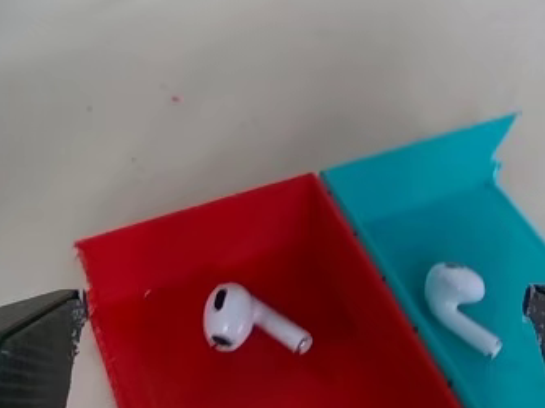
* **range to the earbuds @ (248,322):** 18.5 cm
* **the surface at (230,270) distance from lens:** 20.6 cm
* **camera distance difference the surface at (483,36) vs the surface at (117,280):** 12.2 cm
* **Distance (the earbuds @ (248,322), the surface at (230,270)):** 2.5 cm
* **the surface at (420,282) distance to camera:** 21.0 cm
